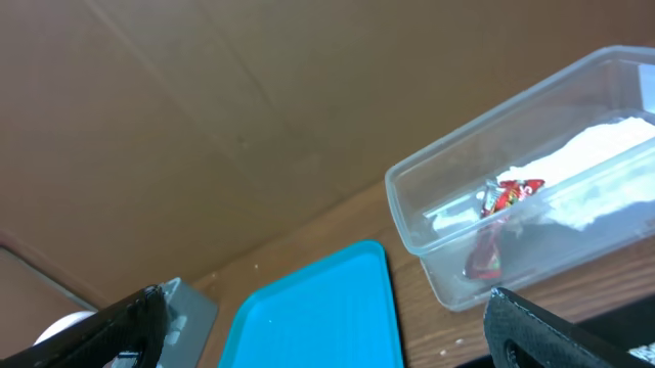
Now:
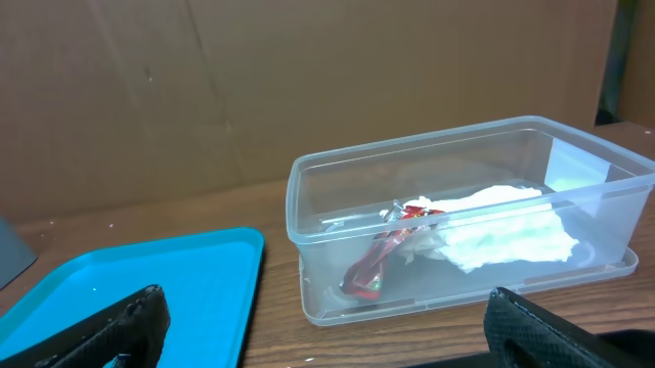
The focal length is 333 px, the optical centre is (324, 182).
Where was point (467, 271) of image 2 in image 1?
[579, 229]
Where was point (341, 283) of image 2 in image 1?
[463, 272]
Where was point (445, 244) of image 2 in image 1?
[550, 208]
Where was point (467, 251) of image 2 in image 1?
[574, 210]
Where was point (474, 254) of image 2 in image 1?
[582, 210]
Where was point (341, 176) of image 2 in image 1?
[429, 172]
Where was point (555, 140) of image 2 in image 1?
[641, 67]
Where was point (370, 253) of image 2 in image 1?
[481, 239]
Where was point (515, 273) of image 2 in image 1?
[632, 218]
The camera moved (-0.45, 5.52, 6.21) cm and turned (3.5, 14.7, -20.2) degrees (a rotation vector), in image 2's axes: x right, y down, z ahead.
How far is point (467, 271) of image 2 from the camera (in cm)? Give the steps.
In image 1: (579, 229)
Lens distortion: small
Corrected for the turn = (579, 229) rotated by (-3.5, -14.7, 20.2) degrees = (438, 304)
Disparity in y = 304 - 271 = 33 px
Pixels from centre = 304 - 182 = 122 px
Depth = (focal length × move down - pixels from centre × move ahead) / disparity = (333 × 5.52 - 122 × 6.21) / 33 = (1838.16 - 757.62) / 33 = 1080.54 / 33 = 32.7 cm
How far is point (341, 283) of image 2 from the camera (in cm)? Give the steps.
In image 1: (463, 272)
Lens distortion: small
Corrected for the turn = (463, 272) rotated by (-3.5, -14.7, 20.2) degrees = (333, 315)
Disparity in y = 315 - 283 = 32 px
Pixels from centre = 315 - 182 = 133 px
Depth = (focal length × move down - pixels from centre × move ahead) / disparity = (333 × 5.52 - 133 × 6.21) / 32 = (1838.16 - 825.93) / 32 = 1012.23 / 32 = 31.6 cm
